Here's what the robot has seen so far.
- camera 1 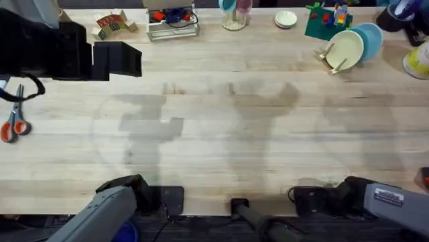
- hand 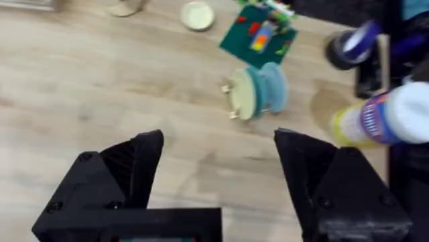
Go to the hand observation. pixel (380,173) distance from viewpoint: 24.4 in
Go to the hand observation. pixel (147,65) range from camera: 23.9 in
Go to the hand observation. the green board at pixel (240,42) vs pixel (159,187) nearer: pixel (159,187)
